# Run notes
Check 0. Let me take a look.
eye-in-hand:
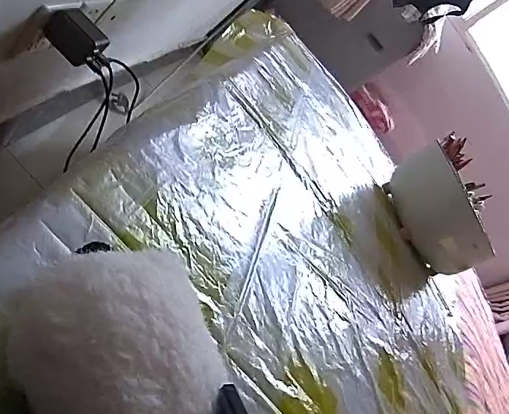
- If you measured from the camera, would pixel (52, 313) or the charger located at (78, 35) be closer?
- Pixel (52, 313).
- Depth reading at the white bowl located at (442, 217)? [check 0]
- 0.602 m.
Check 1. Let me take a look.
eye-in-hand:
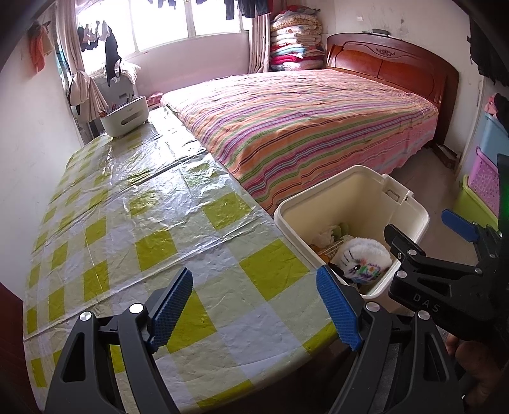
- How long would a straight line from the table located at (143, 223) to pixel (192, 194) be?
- 0.091 m.
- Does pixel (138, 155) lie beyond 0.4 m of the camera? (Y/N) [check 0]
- N.
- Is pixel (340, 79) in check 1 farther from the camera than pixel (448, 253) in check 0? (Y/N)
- Y.
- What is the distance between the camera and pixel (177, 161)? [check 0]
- 0.238 m.
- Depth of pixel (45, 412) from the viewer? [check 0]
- 0.086 m.
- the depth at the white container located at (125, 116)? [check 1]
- 0.555 m.
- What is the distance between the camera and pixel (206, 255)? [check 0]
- 0.216 m.
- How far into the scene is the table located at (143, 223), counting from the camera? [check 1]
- 0.264 m.
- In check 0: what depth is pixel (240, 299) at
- 0.222 m.
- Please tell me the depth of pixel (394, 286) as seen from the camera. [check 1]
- 0.095 m.
